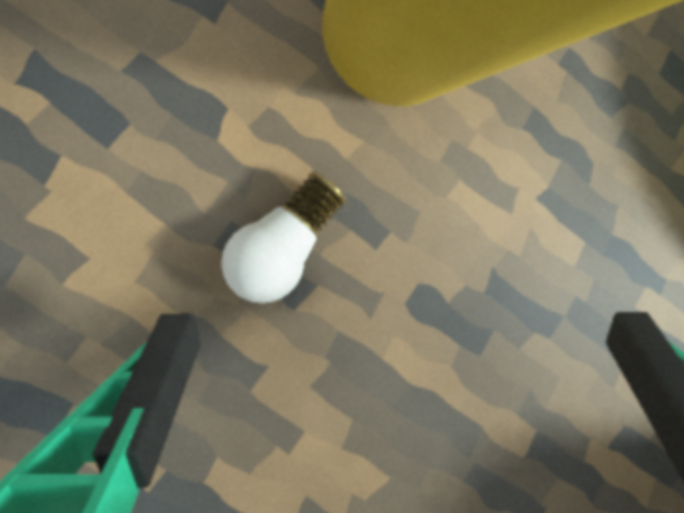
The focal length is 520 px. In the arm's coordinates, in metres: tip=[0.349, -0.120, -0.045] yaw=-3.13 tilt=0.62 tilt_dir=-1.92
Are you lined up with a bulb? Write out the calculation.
Bulb: pixel (279, 242)
Where the gripper would land if it went straight down: (354, 301)
Gap right in the image ≈ -0.025 m
Gap up in the image ≈ 0.019 m
Image right, in the arm's axes = (cos(yaw), sin(yaw)) = (cos(-3.13), sin(-3.13)) = (-1.000, -0.012)
Image up, in the arm's axes = (-sin(yaw), cos(yaw)) = (0.012, -1.000)
Move = gap right · image right + gap up · image up = -0.025 · (-1.000, -0.012) + 0.019 · (0.012, -1.000) = (0.025, -0.019) m
New position = tip + move = (0.349, -0.120) + (0.025, -0.019) = (0.374, -0.139) m
Length of the move = √(0.025² + (-0.019)²) = 0.031 m
Lined up (within 0.02 m)? 0.031 ≥ 0.02, so no
